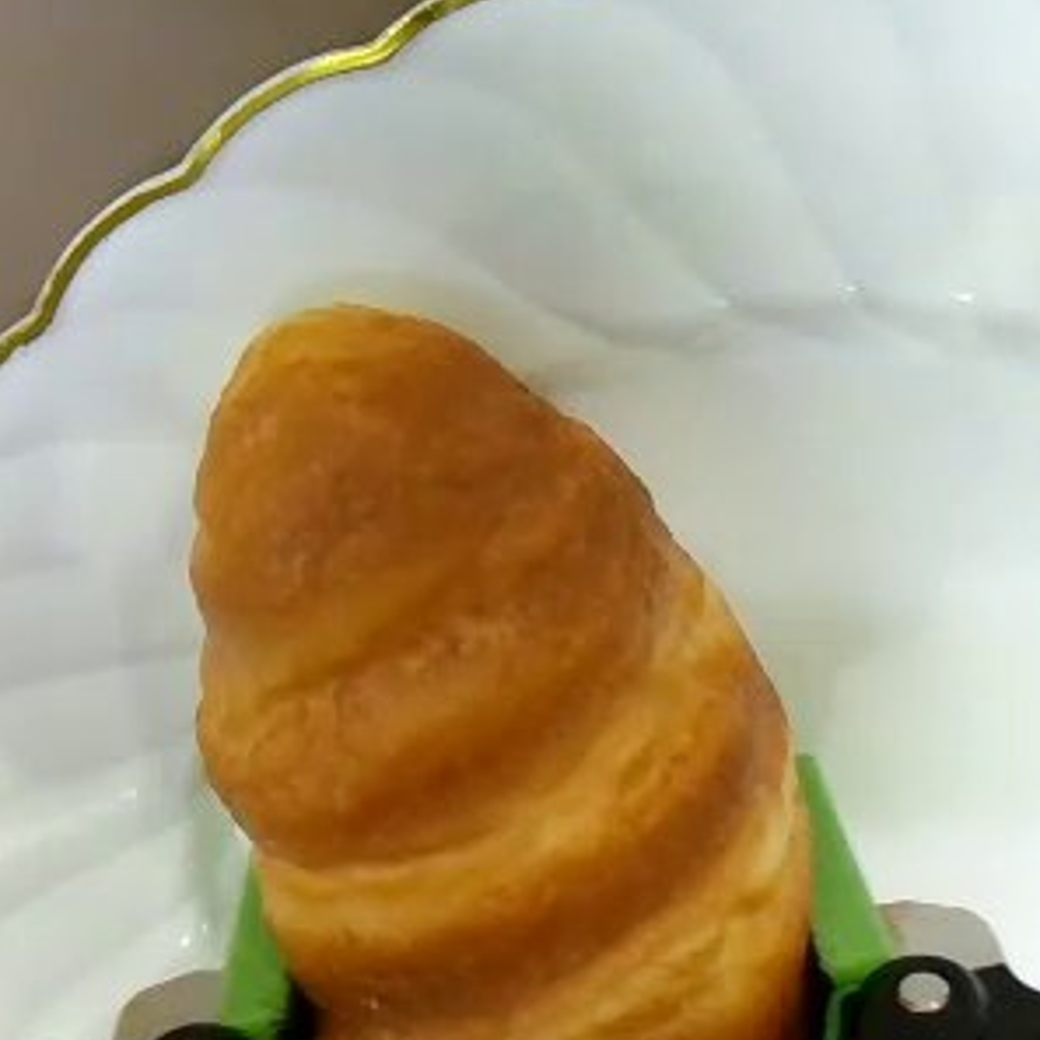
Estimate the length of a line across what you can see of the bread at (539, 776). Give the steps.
Actual span ~ 5.1 cm
Endpoints: (252, 880), (776, 692)
Span in pixels = sqrt((776 - 252)**2 + (880 - 692)**2) = 557 px
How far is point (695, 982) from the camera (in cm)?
10.2
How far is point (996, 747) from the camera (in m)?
0.142
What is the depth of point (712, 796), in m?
0.105
